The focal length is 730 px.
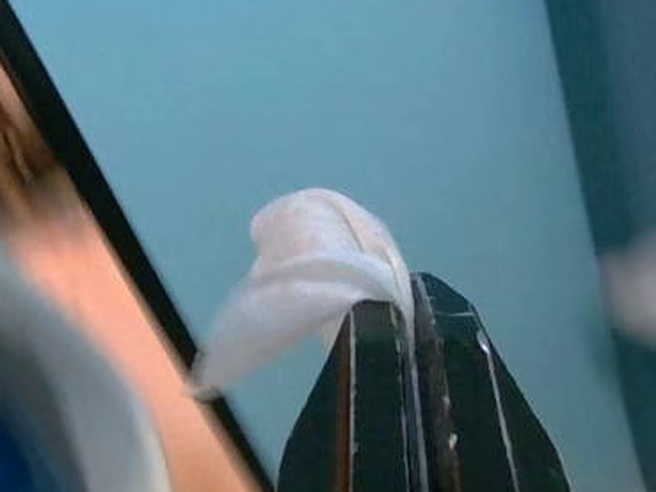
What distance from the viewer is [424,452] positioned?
2.89 inches

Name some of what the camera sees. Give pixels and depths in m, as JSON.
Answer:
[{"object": "crumpled white tissue", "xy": [297, 283], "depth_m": 0.106}]

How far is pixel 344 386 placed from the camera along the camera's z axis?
8.2 centimetres

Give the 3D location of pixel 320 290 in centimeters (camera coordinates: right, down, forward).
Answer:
(-0.1, 0.6, 10.2)

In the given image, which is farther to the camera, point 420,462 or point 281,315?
point 281,315

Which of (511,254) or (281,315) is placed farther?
(511,254)

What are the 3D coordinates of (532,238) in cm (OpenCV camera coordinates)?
(24.0, -0.9, 84.0)

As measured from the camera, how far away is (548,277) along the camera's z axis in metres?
0.86

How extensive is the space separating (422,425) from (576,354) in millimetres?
915

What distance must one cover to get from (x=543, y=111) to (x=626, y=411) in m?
0.43

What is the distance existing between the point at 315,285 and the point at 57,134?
1.963ft

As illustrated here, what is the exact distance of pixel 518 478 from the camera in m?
0.07

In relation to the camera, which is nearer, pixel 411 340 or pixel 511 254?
pixel 411 340

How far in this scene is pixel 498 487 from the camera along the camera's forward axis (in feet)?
0.22

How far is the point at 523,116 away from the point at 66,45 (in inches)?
18.50

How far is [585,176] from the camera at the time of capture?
0.80m

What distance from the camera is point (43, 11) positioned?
23.15 inches

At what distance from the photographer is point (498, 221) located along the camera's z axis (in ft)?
2.69
